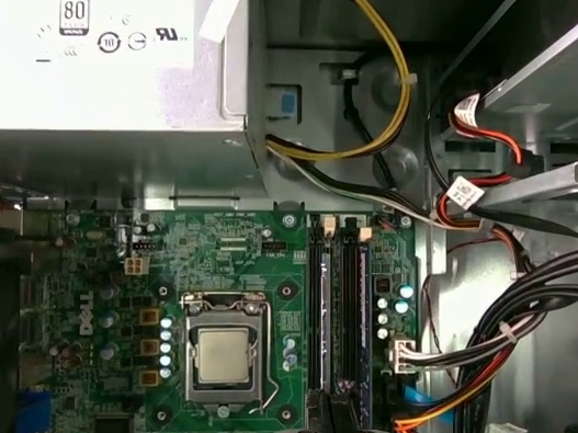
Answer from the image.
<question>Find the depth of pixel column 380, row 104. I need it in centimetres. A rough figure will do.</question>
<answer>approximately 29 cm</answer>
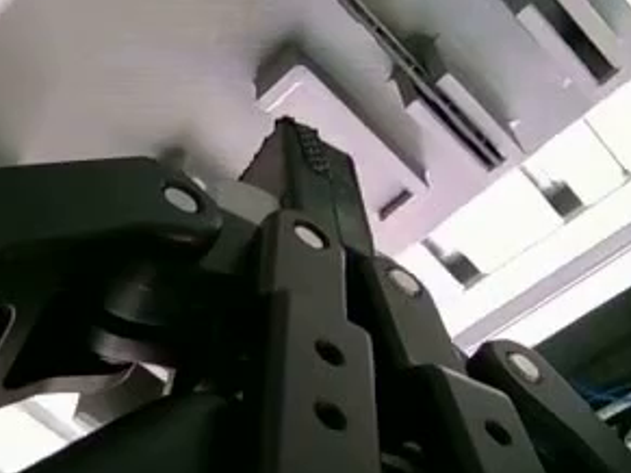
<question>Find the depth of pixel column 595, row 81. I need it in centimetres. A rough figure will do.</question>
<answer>approximately 23 cm</answer>
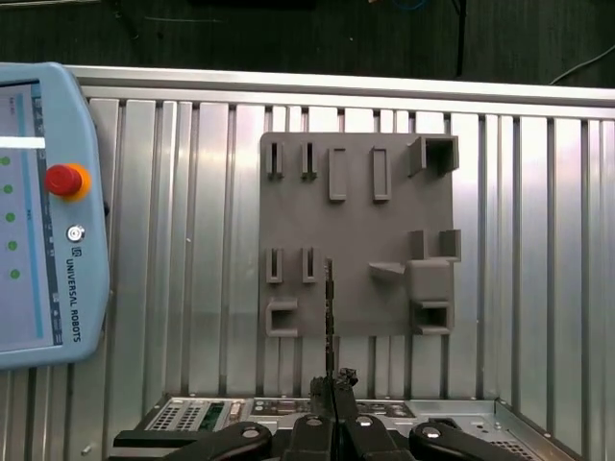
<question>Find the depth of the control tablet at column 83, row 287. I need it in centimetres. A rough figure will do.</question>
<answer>approximately 36 cm</answer>
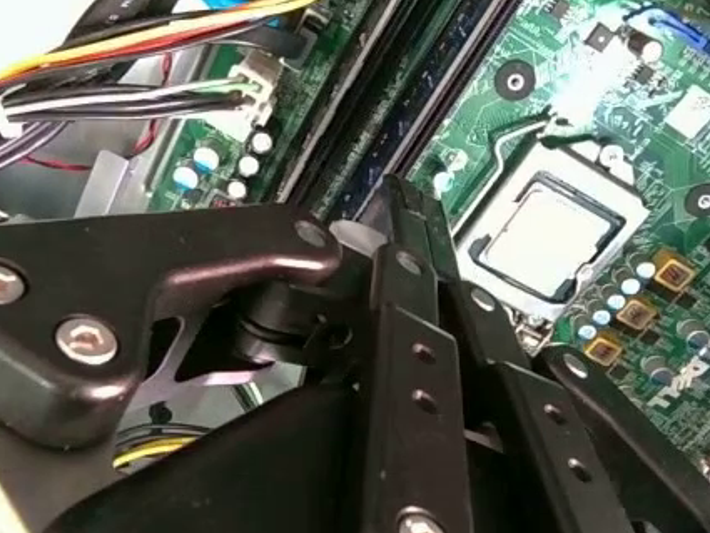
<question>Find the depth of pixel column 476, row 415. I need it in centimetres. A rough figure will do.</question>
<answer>approximately 10 cm</answer>
